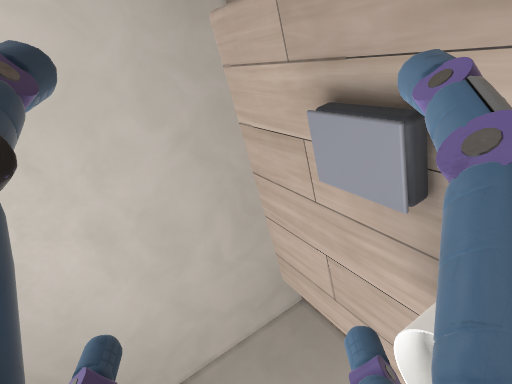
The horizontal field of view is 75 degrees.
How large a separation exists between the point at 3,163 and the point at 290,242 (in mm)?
911

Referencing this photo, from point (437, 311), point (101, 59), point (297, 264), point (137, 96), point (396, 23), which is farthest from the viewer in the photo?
point (137, 96)

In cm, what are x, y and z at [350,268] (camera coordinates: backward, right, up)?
(-73.7, 20.8, -16.8)

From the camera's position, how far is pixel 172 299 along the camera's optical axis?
2606 mm

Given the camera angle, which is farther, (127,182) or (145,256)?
(145,256)

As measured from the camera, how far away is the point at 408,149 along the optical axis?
0.418 m

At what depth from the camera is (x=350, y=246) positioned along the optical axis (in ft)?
2.293

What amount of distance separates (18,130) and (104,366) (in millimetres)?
140

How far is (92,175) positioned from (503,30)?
2.150 m

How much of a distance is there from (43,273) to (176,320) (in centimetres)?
104.6

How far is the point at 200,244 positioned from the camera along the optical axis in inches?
102.11

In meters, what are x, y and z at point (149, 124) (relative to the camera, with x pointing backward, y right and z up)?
(-2.153, -0.684, 0.433)

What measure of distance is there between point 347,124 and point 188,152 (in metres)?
1.970

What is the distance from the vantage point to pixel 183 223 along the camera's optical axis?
247.1 cm

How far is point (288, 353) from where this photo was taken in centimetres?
287.0

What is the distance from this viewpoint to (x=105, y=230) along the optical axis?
7.223 feet

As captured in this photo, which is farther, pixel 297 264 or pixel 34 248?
pixel 34 248

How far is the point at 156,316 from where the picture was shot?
8.454 ft

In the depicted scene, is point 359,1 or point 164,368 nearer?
point 359,1

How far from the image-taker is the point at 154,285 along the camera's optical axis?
8.182 ft

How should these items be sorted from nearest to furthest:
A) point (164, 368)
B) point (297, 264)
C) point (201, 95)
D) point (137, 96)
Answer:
1. point (297, 264)
2. point (137, 96)
3. point (201, 95)
4. point (164, 368)

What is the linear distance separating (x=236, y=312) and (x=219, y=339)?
0.278 meters

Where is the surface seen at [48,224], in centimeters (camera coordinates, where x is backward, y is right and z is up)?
(-202.2, -125.1, -19.6)
